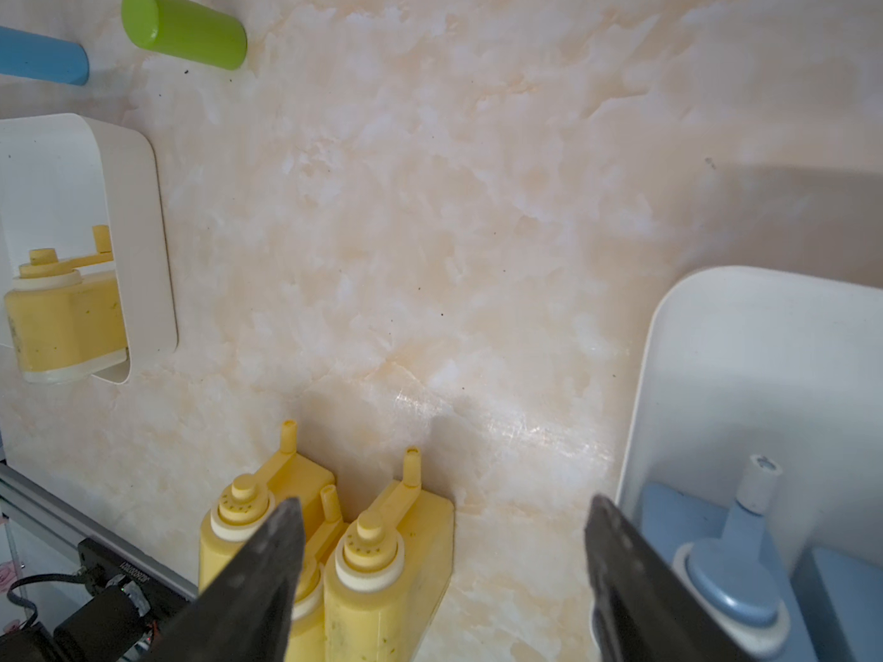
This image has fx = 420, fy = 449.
Which horizontal direction in the image must a gripper holding the green cylinder seen at (173, 25) go to deliver it to the small blue cylinder seen at (8, 52), right or left?
Left.
From the camera's viewpoint, on which side of the small blue cylinder seen at (8, 52) is the green cylinder seen at (173, 25) not located: right or left?
Left.
If the gripper ignored the item closer to the image's bottom edge, which of the green cylinder seen at (173, 25) or the yellow sharpener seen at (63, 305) would it pick?
The green cylinder.
